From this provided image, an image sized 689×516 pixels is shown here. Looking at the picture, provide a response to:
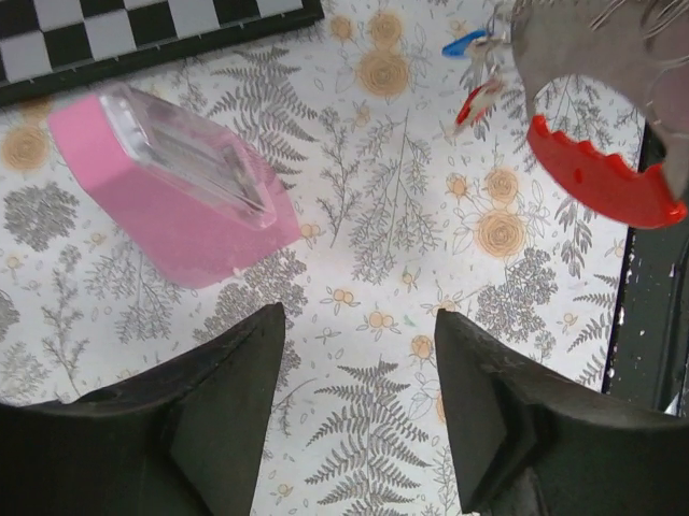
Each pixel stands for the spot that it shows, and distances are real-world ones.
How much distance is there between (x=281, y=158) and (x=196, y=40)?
11.9cm

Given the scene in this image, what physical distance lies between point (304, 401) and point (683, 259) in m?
0.344

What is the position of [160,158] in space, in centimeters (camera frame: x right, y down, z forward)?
(-8.3, -4.5, 21.4)

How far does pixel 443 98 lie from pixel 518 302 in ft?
0.616

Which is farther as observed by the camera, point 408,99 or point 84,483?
point 408,99

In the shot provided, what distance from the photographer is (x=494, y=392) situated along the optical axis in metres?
0.084

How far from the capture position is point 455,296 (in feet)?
1.263

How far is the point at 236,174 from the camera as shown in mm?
321

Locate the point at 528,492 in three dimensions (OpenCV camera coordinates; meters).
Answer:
(0.027, 0.035, 0.067)

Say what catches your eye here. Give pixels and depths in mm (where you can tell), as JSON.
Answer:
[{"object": "keyring", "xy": [594, 53]}, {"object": "red bar", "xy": [604, 177]}, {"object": "pink pyramid", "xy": [174, 204], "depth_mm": 241}]

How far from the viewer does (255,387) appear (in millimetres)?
121

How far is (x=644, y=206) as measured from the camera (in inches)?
6.09

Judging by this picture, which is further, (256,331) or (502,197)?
(502,197)

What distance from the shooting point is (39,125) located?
0.406m

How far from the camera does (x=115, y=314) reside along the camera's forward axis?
38.9 centimetres

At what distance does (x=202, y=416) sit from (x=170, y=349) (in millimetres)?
330

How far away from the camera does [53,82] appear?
389 mm

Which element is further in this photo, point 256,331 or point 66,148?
point 66,148
